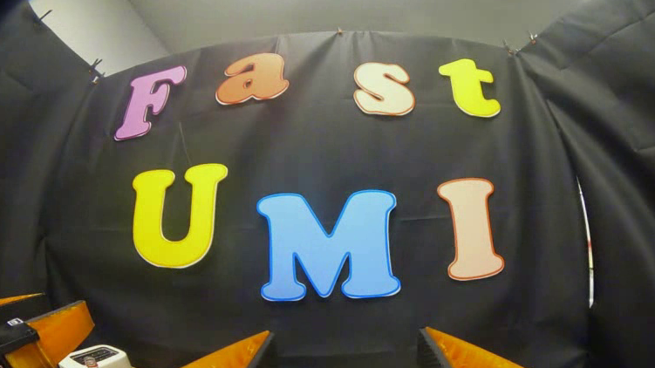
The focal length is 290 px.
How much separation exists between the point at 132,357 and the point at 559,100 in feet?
5.58

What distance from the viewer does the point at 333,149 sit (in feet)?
2.44

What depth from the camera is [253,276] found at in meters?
0.65

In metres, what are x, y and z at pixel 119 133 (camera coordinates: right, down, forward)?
(-0.702, -0.220, 0.744)

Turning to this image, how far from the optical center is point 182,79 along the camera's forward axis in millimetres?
819

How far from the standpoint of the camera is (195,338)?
58.6 cm

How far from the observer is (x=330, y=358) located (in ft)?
1.88

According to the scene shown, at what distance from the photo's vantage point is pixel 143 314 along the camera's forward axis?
1.931ft

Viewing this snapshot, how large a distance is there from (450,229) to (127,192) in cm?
93.1

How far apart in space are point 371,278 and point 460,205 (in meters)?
0.32

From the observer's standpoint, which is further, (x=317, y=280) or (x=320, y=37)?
(x=320, y=37)

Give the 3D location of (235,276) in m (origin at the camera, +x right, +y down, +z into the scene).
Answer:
(-0.235, 0.259, 0.644)

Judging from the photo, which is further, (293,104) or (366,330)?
(293,104)

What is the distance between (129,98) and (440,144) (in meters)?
1.08

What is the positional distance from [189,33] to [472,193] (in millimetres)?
2391

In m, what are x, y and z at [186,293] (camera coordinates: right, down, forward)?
(-0.384, 0.316, 0.625)

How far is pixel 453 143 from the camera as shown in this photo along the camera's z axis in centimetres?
74.8

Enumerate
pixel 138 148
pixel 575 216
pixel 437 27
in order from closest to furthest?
pixel 575 216, pixel 138 148, pixel 437 27

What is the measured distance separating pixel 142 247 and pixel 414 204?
29.89 inches

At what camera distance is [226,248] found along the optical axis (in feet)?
2.18

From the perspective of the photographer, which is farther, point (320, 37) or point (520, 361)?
point (320, 37)

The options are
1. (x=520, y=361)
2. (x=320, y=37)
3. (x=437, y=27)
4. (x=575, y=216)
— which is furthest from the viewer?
(x=437, y=27)

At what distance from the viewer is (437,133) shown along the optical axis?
760 millimetres
